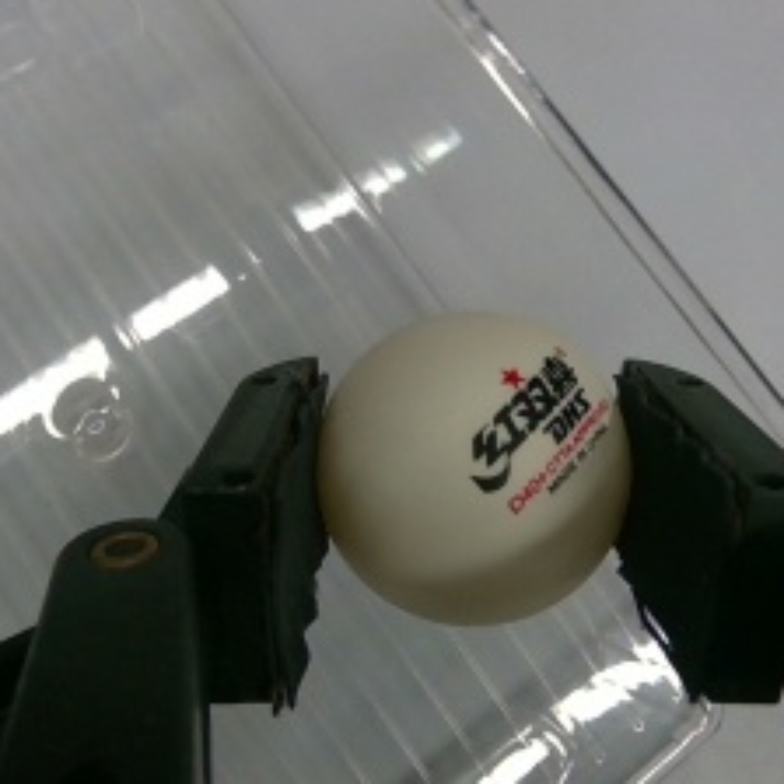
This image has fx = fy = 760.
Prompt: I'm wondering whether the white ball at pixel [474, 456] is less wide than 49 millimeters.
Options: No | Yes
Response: Yes

